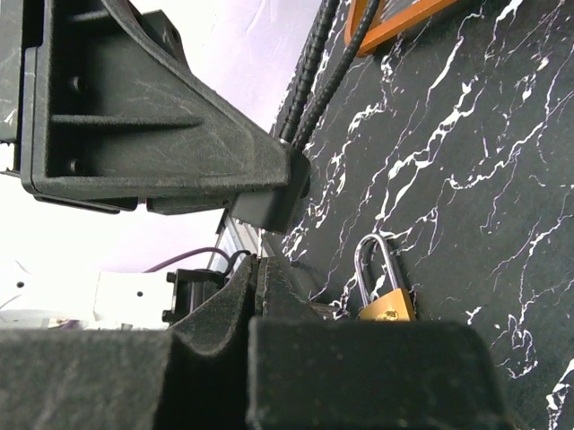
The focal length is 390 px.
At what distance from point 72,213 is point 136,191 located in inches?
26.17

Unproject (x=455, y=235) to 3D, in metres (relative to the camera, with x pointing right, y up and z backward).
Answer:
(0.133, -0.016, -0.309)

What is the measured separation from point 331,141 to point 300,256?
0.156m

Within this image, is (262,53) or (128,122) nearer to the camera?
(128,122)

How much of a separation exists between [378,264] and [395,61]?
22.3 cm

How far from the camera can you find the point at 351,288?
406mm

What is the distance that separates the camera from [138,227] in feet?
2.467

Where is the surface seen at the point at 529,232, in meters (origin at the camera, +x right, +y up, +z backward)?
(0.160, -0.012, -0.258)

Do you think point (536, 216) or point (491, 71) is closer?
point (536, 216)

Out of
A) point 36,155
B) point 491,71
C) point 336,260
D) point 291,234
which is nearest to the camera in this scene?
point 36,155

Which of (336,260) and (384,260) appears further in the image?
(336,260)

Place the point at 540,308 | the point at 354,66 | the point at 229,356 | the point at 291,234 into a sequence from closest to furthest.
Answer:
the point at 229,356, the point at 540,308, the point at 354,66, the point at 291,234

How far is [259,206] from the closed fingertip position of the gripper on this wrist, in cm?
2.8

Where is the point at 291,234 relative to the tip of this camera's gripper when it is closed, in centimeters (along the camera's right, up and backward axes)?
(1.7, -0.8, -39.5)

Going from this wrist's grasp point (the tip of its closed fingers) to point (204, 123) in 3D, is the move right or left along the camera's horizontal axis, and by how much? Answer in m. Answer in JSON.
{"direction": "left", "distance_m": 0.018}

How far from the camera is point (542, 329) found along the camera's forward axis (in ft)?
0.779

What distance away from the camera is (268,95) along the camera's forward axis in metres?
0.711

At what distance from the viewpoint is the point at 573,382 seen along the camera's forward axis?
0.218m

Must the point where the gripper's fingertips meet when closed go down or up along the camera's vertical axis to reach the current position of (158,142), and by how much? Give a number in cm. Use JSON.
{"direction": "up", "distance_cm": 4.4}

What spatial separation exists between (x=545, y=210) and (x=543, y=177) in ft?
0.074

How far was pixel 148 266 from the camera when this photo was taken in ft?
2.607

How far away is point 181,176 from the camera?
5.09 inches

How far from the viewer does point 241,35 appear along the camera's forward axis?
65.2 cm

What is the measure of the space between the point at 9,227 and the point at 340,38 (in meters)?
0.641

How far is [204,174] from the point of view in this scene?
130 mm

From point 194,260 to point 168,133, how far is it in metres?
0.718

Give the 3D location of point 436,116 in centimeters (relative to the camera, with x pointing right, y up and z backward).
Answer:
(13.5, 9.0, -35.5)
